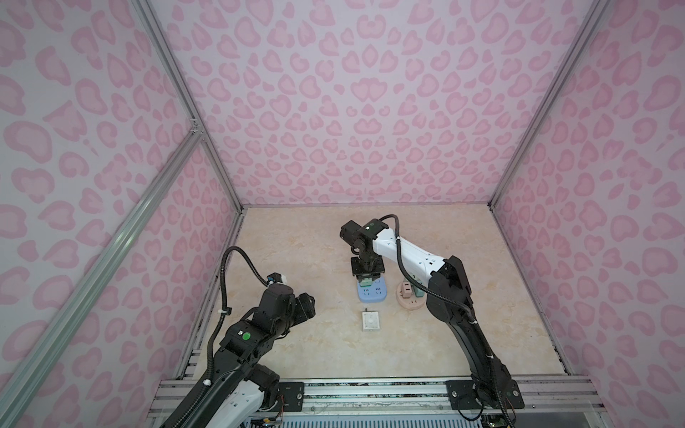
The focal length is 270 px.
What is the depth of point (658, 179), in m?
0.602
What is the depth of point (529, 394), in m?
0.757
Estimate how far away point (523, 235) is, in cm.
107.2
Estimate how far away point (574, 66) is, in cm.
79.3
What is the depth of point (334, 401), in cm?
75.8
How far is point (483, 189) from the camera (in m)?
1.210
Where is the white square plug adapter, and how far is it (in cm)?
(370, 320), 86.2 cm
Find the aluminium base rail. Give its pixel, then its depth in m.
(386, 403), 0.740 m
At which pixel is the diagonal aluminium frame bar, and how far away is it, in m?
(172, 166), 0.796 m
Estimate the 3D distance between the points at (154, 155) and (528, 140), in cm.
124.8
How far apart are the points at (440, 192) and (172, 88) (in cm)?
107.7
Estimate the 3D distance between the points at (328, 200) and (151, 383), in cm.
88.2
